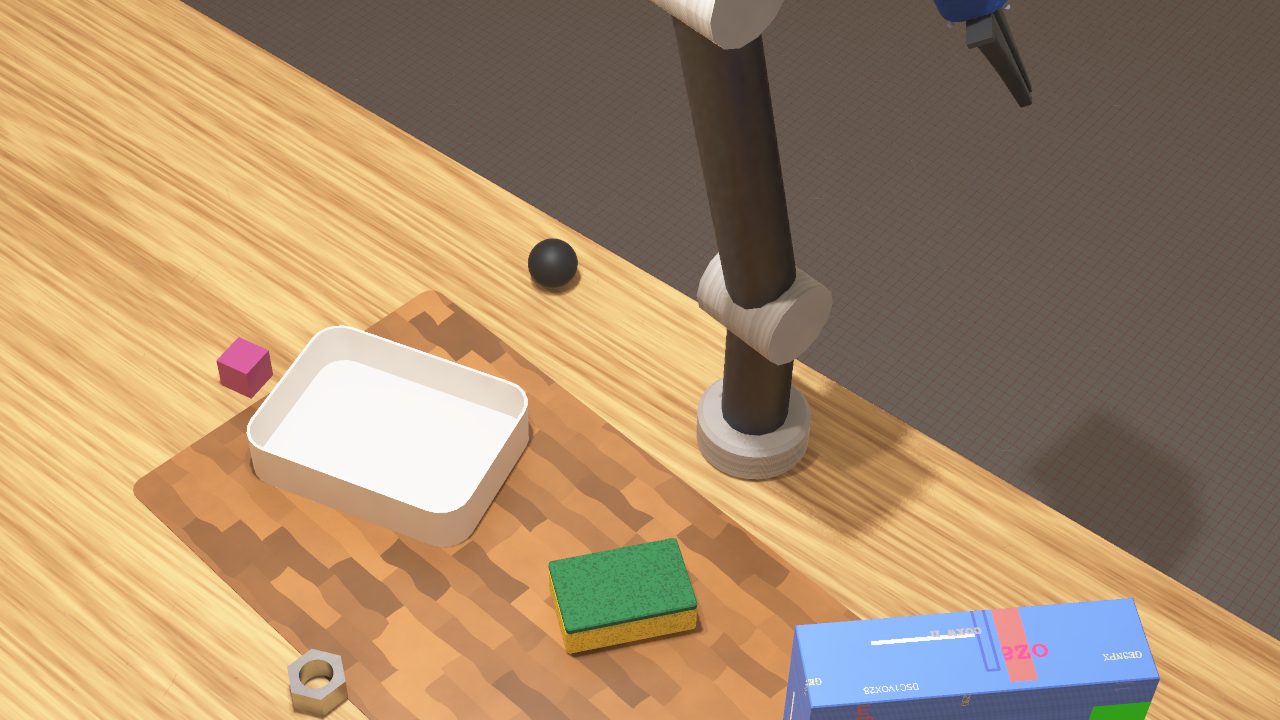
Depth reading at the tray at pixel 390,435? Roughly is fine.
about 5 ft
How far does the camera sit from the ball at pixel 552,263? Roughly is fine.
about 5 ft
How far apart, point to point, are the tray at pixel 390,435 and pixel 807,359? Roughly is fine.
about 4 ft
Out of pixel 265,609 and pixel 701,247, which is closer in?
pixel 265,609
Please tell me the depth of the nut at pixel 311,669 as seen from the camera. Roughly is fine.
about 5 ft
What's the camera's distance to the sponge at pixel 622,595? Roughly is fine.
about 5 ft
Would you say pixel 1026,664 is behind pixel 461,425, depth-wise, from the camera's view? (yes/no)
no
